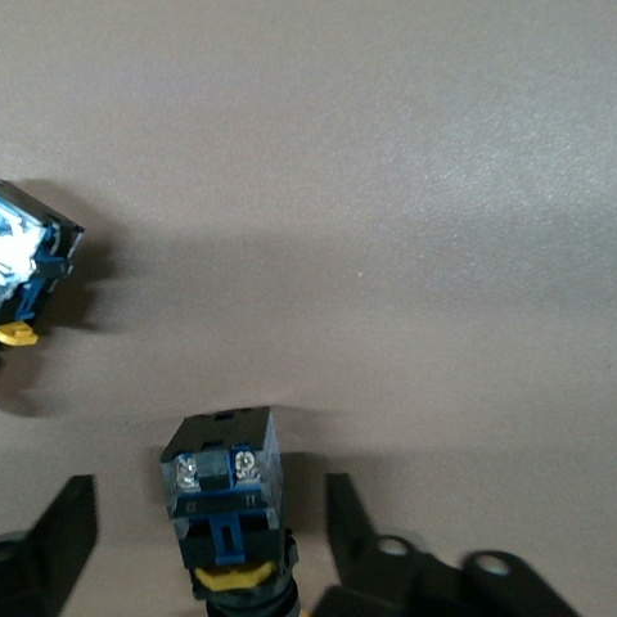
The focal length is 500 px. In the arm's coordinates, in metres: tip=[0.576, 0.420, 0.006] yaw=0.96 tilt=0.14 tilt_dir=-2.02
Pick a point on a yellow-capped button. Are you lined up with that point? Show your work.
Yellow-capped button: at (229, 501)
Spot straight below the gripper: (210, 491)
Offset right in the picture: about 0.011 m
Offset up in the picture: about 0.011 m, ignoring height (the point only appears below the landing spot because of the viewpoint)
Picture right, in the arm's axes = (cos(yaw), sin(yaw)) = (cos(0.96), sin(0.96)) = (0.574, 0.819)
Picture up, in the arm's axes = (-sin(yaw), cos(yaw)) = (-0.819, 0.574)
Move = offset right * picture right + offset up * picture up = 0.011 * (0.574, 0.819) + 0.011 * (-0.819, 0.574) = (-0.003, 0.015) m
New position = tip + move = (0.576, 0.420) + (-0.003, 0.015) = (0.573, 0.435) m
Length of the move = sqrt((-0.003)^2 + 0.015^2) = 0.015 m
Lined up (within 0.02 m)? 0.015 < 0.02, so yes
